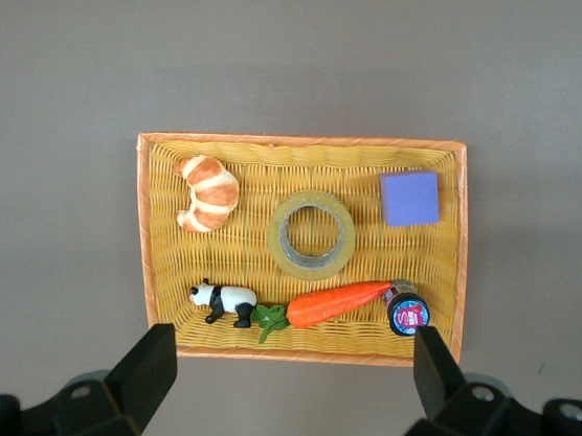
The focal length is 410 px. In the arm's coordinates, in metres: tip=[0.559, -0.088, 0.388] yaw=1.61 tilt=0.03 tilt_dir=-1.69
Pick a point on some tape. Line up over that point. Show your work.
Tape: pixel (301, 266)
Going straight down, the gripper lands at: (321, 218)
Offset right in the picture: about -0.025 m
Offset up in the picture: about -0.058 m
Picture right, in the arm's axes = (cos(yaw), sin(yaw)) = (cos(1.61), sin(1.61)) = (-0.039, 0.999)
Picture up, in the arm's axes = (-sin(yaw), cos(yaw)) = (-0.999, -0.039)
Move = offset right * picture right + offset up * picture up = -0.025 * (-0.039, 0.999) + (-0.058) * (-0.999, -0.039) = (0.059, -0.023) m
New position = tip + move = (0.559, -0.088) + (0.059, -0.023) = (0.618, -0.111) m
Distance to move = sqrt(0.059^2 + (-0.023)^2) = 0.063 m
Lined up before the move (within 0.02 m)? 0.063 >= 0.02, so no
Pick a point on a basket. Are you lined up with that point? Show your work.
Basket: pixel (273, 166)
Going straight down, the gripper lands at: (321, 218)
Offset right in the picture: about -0.062 m
Offset up in the picture: about 0.071 m
Picture right, in the arm's axes = (cos(yaw), sin(yaw)) = (cos(1.61), sin(1.61)) = (-0.039, 0.999)
Picture up, in the arm's axes = (-sin(yaw), cos(yaw)) = (-0.999, -0.039)
Move = offset right * picture right + offset up * picture up = -0.062 * (-0.039, 0.999) + 0.071 * (-0.999, -0.039) = (-0.069, -0.065) m
New position = tip + move = (0.559, -0.088) + (-0.069, -0.065) = (0.490, -0.153) m
Distance to move = sqrt((-0.069)^2 + (-0.065)^2) = 0.095 m
Lined up (within 0.02 m)? 0.095 >= 0.02, so no
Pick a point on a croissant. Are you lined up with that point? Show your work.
Croissant: pixel (214, 186)
Going straight down, the gripper lands at: (321, 218)
Offset right in the picture: about -0.130 m
Offset up in the picture: about 0.049 m
Picture right, in the arm's axes = (cos(yaw), sin(yaw)) = (cos(1.61), sin(1.61)) = (-0.039, 0.999)
Picture up, in the arm's axes = (-sin(yaw), cos(yaw)) = (-0.999, -0.039)
Move = offset right * picture right + offset up * picture up = -0.130 * (-0.039, 0.999) + 0.049 * (-0.999, -0.039) = (-0.044, -0.132) m
New position = tip + move = (0.559, -0.088) + (-0.044, -0.132) = (0.515, -0.220) m
Distance to move = sqrt((-0.044)^2 + (-0.132)^2) = 0.139 m
Lined up (within 0.02 m)? 0.139 >= 0.02, so no
